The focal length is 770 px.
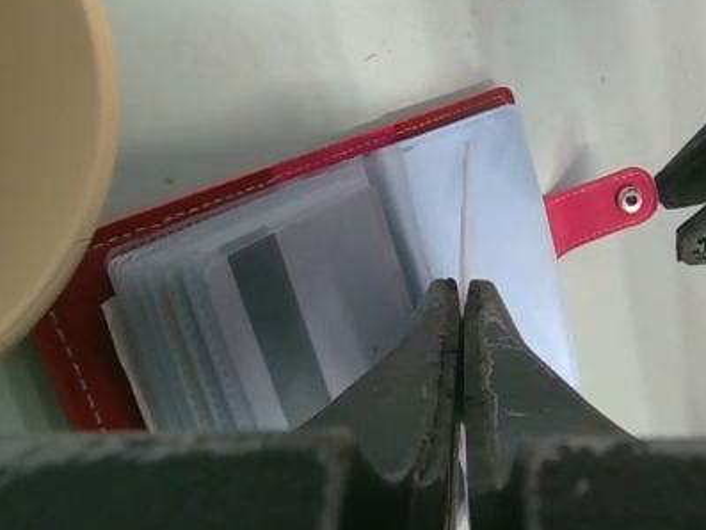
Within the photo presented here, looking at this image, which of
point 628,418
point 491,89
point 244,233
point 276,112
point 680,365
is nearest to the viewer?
point 244,233

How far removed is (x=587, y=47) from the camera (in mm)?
294

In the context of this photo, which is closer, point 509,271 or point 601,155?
point 509,271

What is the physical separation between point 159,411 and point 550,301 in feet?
0.432

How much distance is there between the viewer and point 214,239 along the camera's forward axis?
0.459ft

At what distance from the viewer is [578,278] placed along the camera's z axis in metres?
0.274

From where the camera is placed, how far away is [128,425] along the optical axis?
0.138 m

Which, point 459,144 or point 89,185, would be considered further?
point 459,144

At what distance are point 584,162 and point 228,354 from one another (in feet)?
0.623

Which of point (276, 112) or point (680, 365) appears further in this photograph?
point (680, 365)

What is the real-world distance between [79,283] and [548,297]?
0.142m

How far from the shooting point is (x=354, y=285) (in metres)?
0.166

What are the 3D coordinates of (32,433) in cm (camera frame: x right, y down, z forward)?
(-5.0, 2.6, 13.3)

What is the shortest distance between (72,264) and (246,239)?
0.053 meters

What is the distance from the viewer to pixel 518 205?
223 millimetres

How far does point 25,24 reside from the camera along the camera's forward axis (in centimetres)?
10.1

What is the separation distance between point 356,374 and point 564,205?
0.422ft

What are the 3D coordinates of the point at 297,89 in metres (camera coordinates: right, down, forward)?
(-0.012, -0.041, 0.180)

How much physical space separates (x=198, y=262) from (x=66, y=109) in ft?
0.142

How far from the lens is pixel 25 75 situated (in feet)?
0.337

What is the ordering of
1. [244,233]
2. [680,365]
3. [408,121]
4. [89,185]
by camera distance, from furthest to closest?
[680,365] > [408,121] > [244,233] > [89,185]

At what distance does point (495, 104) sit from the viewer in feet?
0.743

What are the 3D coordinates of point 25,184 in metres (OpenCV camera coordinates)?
(-0.040, -0.010, 0.101)
